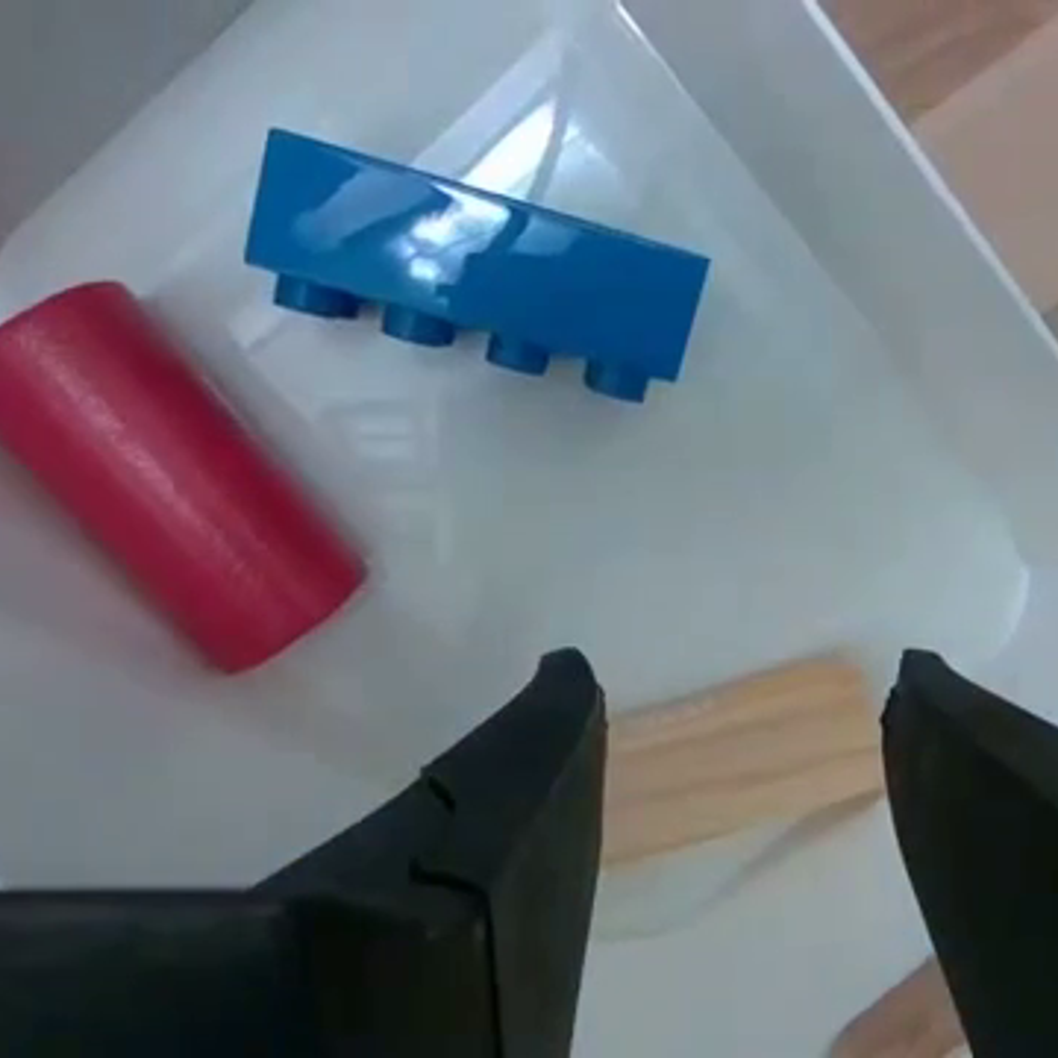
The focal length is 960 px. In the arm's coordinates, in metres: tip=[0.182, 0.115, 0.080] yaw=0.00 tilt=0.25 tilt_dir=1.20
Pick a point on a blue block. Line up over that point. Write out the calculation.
Blue block: pixel (380, 233)
Spot straight below the gripper: (670, 591)
Offset right in the image ≈ -0.045 m
Offset up in the image ≈ 0.059 m
Image right, in the arm's axes = (cos(yaw), sin(yaw)) = (cos(0.00), sin(0.00)) = (1.000, 0.000)
Image up, in the arm's axes = (-sin(yaw), cos(yaw)) = (0.000, 1.000)
Move = offset right * image right + offset up * image up = -0.045 * (1.000, 0.000) + 0.059 * (0.000, 1.000) = (-0.045, 0.059) m
Goal = tip + move = (0.182, 0.115) + (-0.045, 0.059) = (0.137, 0.174) m
Distance to move = sqrt((-0.045)^2 + 0.059^2) = 0.074 m
Already lined up (within 0.02 m)? 0.074 >= 0.02, so no
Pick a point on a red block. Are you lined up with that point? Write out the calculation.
Red block: pixel (77, 386)
Spot straight below the gripper: (670, 591)
Offset right in the image ≈ -0.091 m
Offset up in the image ≈ 0.039 m
Image right, in the arm's axes = (cos(yaw), sin(yaw)) = (cos(0.00), sin(0.00)) = (1.000, 0.000)
Image up, in the arm's axes = (-sin(yaw), cos(yaw)) = (0.000, 1.000)
Move = offset right * image right + offset up * image up = -0.091 * (1.000, 0.000) + 0.039 * (0.000, 1.000) = (-0.091, 0.039) m
Goal = tip + move = (0.182, 0.115) + (-0.091, 0.039) = (0.091, 0.154) m
Distance to move = sqrt((-0.091)^2 + 0.039^2) = 0.099 m
Lined up (within 0.02 m)? 0.099 >= 0.02, so no
